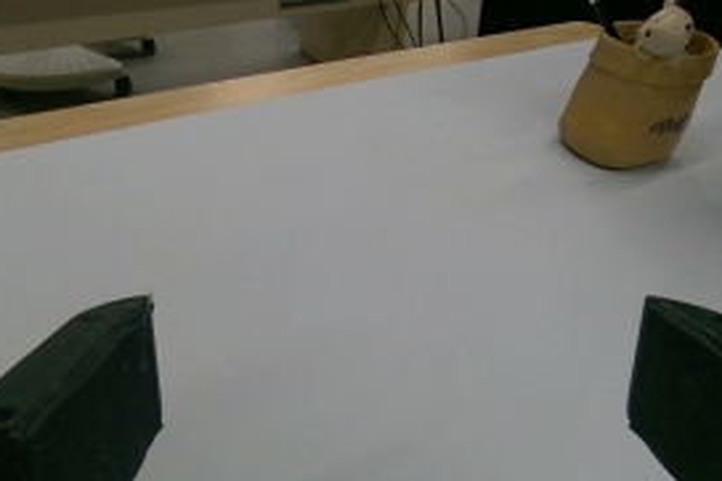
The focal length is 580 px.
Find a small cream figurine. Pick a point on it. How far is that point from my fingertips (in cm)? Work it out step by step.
Where the fingertips would meet: pixel (384, 330), depth ≈ 11.4 cm
Small cream figurine: pixel (664, 33), depth ≈ 33.0 cm
Ahead = object depth - fingertip depth = 33.0 - 11.4 = 21.6 cm
Right of the fingertips ≈ 18.1 cm
Down from the fingertips ≈ -15.7 cm
Distance = sqrt(ahead^2 + right^2 + down^2) = sqrt(21.6^2 + 18.1^2 + (-15.7)^2) = 32.3 cm
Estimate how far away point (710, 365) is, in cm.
8.1
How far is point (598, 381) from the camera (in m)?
0.25
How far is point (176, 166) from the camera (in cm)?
37.3
